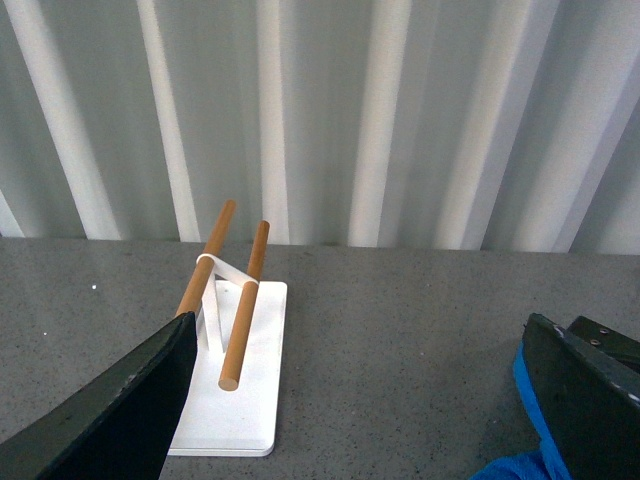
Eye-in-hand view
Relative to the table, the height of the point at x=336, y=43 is 32 centimetres.
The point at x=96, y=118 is 21 centimetres above the table.
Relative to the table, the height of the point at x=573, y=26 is 35 centimetres.
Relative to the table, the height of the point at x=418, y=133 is 20 centimetres.
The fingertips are 28 centimetres off the table.
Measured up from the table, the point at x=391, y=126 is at 21 centimetres.
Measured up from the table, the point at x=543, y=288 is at 0 centimetres.
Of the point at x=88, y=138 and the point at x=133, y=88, the point at x=133, y=88 is higher.
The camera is 35 centimetres above the table.
